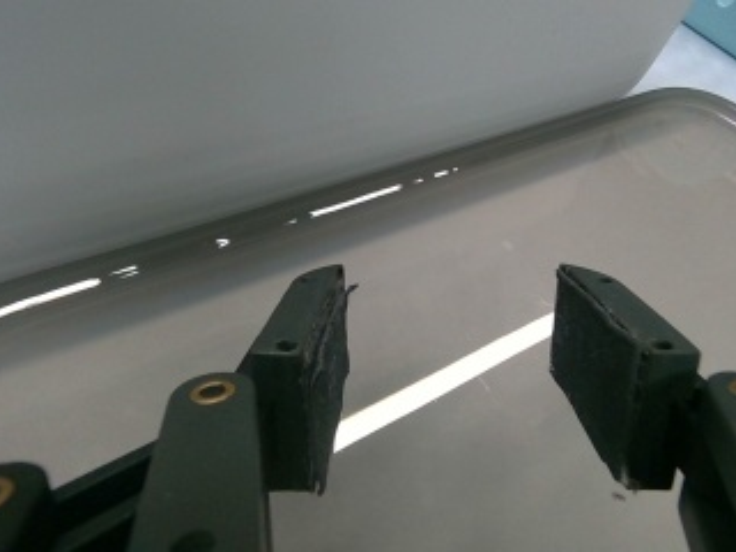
### Tell me the distance between the camera and the point at (166, 118).
The distance from the camera to the point at (166, 118) comes out to 114 millimeters.

### For this image, determine the depth of the point at (359, 336).
From the viewpoint of this photo, the point at (359, 336) is 136 millimeters away.

### I need to know which of the point at (626, 502) and the point at (435, 254) is farther from the camera.
Ranking the point at (626, 502) and the point at (435, 254) by depth, the farther comes out as the point at (435, 254).

### Tell me if the point at (286, 28) is nearer to the camera than 200 millimeters. Answer yes or no.
Yes

### Checking: how far is the point at (235, 249) from my camera right now?
From the viewpoint of this photo, the point at (235, 249) is 149 millimeters away.

### Say the depth of the point at (88, 376).
Seen from the camera, the point at (88, 376) lies at a depth of 124 millimeters.

